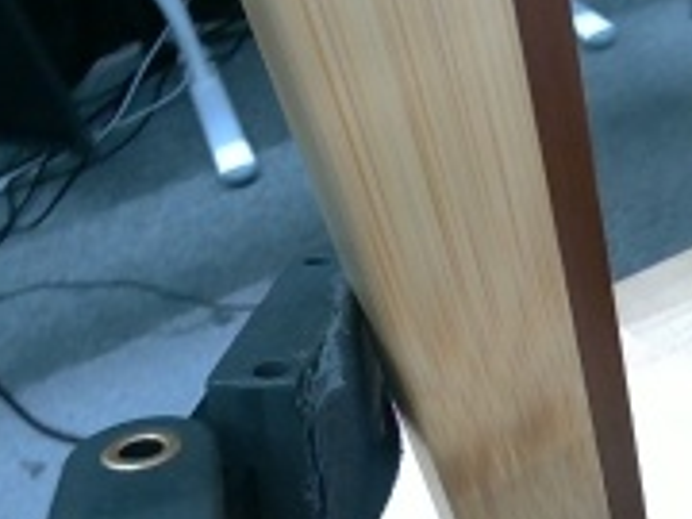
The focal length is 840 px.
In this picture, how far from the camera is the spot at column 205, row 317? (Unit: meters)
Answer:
1.398 meters.
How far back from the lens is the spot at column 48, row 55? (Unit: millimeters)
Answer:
1469 millimeters.
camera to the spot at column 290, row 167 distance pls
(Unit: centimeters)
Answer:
164.4 centimeters.
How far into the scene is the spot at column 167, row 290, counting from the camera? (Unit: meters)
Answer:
1.465 meters.
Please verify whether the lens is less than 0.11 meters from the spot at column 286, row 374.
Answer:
Yes.
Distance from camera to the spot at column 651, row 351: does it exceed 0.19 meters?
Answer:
Yes.
